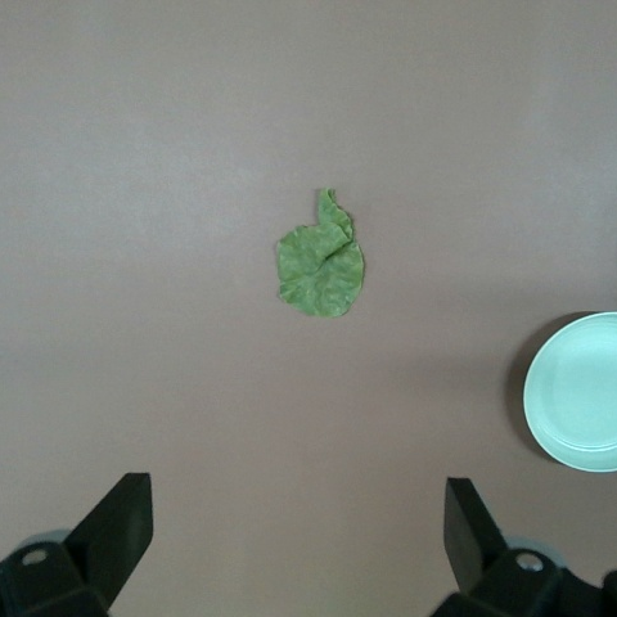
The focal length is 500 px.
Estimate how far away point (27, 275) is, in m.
0.607
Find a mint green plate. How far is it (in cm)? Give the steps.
Location: (607, 391)
Edge pixels: (607, 312), (607, 471)
Size in the image = 471 - 312 = 159 px
Real size ~ 19.6 cm
Depth = focal length * real size / size in the image = 500 * 19.6 / 159 = 61.6 cm
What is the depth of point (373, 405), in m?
0.624
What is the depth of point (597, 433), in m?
0.610
